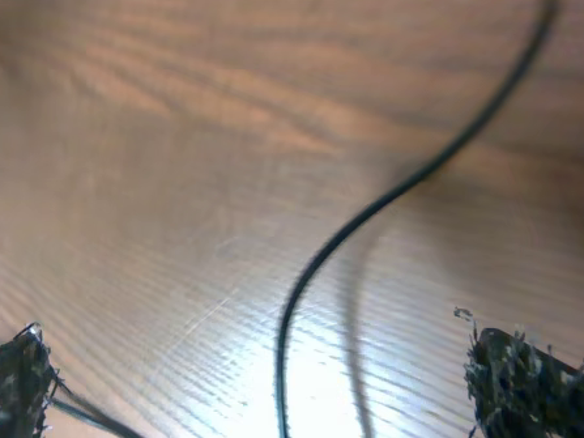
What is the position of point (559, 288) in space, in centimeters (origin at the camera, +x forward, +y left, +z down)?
(16.5, -9.7, 2.5)

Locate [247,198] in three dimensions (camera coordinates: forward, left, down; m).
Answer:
(0.220, 0.024, -0.011)

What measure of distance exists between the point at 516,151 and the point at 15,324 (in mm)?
325

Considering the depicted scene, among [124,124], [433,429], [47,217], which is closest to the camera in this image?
[433,429]

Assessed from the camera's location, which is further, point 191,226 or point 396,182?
point 191,226

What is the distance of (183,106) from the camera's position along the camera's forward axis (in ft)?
0.794

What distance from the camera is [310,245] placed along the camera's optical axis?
0.204 m

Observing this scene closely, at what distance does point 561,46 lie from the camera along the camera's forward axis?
0.562 feet

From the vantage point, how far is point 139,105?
10.07 inches

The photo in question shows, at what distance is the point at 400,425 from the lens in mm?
182

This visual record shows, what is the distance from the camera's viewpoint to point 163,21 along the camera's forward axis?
0.833 ft

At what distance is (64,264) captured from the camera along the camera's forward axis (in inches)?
10.67

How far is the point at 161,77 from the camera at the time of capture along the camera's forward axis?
251mm

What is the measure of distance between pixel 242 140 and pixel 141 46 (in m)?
0.103

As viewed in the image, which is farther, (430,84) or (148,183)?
(148,183)

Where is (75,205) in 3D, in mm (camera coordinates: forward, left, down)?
(272, 146, -9)

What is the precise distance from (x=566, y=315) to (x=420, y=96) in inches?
4.03

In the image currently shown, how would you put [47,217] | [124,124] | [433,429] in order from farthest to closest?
[47,217] > [124,124] > [433,429]

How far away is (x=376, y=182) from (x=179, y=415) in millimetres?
161

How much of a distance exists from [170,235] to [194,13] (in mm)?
132

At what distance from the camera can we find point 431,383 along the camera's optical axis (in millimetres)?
179

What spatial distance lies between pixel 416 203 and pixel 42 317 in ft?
0.827
